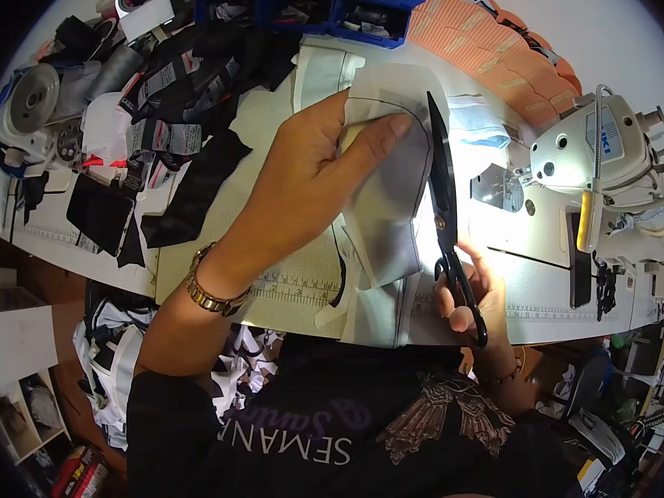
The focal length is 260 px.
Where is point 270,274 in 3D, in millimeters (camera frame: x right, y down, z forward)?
(-62, 25, 250)

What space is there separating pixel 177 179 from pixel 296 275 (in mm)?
177

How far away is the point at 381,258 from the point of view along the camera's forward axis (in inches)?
8.85

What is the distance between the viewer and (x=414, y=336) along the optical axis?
25.7 cm

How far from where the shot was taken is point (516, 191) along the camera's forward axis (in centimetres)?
27.9

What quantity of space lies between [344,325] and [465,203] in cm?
20.1

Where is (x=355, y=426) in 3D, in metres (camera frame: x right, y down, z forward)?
(0.018, 0.145, 0.171)

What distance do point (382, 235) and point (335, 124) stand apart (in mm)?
116

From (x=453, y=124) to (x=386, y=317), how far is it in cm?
25.4

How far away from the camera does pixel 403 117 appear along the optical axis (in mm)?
123

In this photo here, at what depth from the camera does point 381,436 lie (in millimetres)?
168

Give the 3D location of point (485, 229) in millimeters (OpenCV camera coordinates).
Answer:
(189, -26, 274)

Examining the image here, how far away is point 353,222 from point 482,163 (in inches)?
8.34

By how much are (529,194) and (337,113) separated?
1.085ft

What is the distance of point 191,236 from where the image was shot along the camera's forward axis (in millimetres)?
237

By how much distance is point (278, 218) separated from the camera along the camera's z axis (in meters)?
0.128

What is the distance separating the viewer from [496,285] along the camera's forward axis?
0.194m

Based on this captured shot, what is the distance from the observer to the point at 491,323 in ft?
0.620
